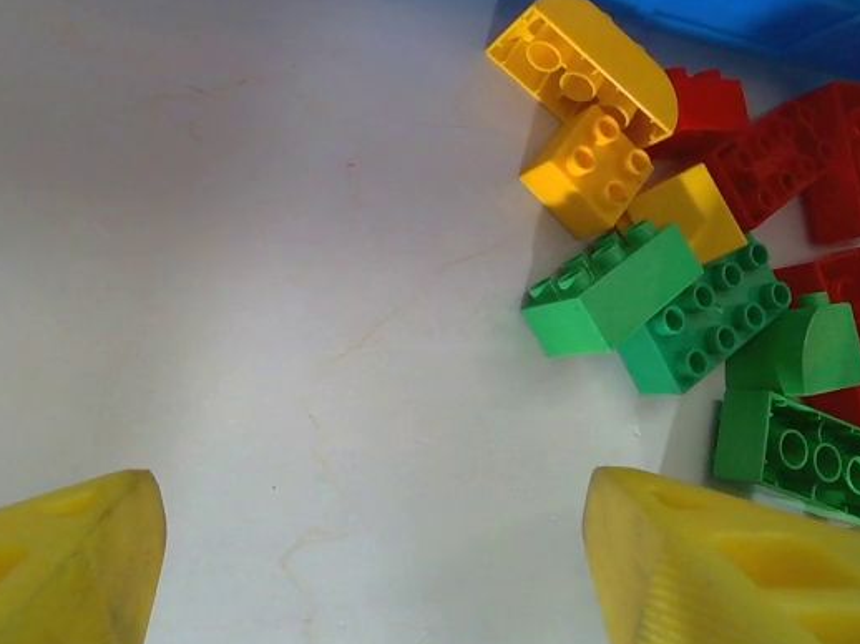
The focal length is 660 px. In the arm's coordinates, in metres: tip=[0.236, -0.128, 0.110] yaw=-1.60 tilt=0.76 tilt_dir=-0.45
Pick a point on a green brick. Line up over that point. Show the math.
Green brick: pixel (581, 311)
Spot straight below the gripper: (250, 461)
Offset right in the picture ≈ 0.091 m
Offset up in the picture ≈ 0.041 m
Picture right, in the arm's axes = (cos(yaw), sin(yaw)) = (cos(-1.60), sin(-1.60)) = (-0.029, -1.000)
Picture up, in the arm's axes = (-sin(yaw), cos(yaw)) = (1.000, -0.029)
Move = offset right · picture right + offset up · picture up = 0.091 · (-0.029, -1.000) + 0.041 · (1.000, -0.029) = (0.038, -0.092) m
Goal = tip + move = (0.236, -0.128) + (0.038, -0.092) = (0.274, -0.220) m
Distance to move = √(0.038² + (-0.092)²) = 0.100 m
Lined up to begin with (within 0.02 m)? 0.100 ≥ 0.02, so no
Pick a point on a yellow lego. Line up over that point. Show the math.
Yellow lego: pixel (588, 170)
Spot straight below the gripper: (250, 461)
Offset right in the picture ≈ 0.101 m
Offset up in the picture ≈ 0.088 m
Picture right, in the arm's axes = (cos(yaw), sin(yaw)) = (cos(-1.60), sin(-1.60)) = (-0.029, -1.000)
Picture up, in the arm's axes = (-sin(yaw), cos(yaw)) = (1.000, -0.029)
Move = offset right · picture right + offset up · picture up = 0.101 · (-0.029, -1.000) + 0.088 · (1.000, -0.029) = (0.085, -0.104) m
Goal = tip + move = (0.236, -0.128) + (0.085, -0.104) = (0.321, -0.232) m
Distance to move = √(0.085² + (-0.104)²) = 0.134 m
Lined up to begin with (within 0.02 m)? 0.134 ≥ 0.02, so no
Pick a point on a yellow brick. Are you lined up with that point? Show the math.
Yellow brick: pixel (563, 48)
Spot straight below the gripper: (250, 461)
Offset right in the picture ≈ 0.094 m
Offset up in the picture ≈ 0.129 m
Picture right, in the arm's axes = (cos(yaw), sin(yaw)) = (cos(-1.60), sin(-1.60)) = (-0.029, -1.000)
Picture up, in the arm's axes = (-sin(yaw), cos(yaw)) = (1.000, -0.029)
Move = offset right · picture right + offset up · picture up = 0.094 · (-0.029, -1.000) + 0.129 · (1.000, -0.029) = (0.126, -0.098) m
Goal = tip + move = (0.236, -0.128) + (0.126, -0.098) = (0.362, -0.226) m
Distance to move = √(0.126² + (-0.098)²) = 0.160 m
Lined up (within 0.02 m)? 0.160 ≥ 0.02, so no
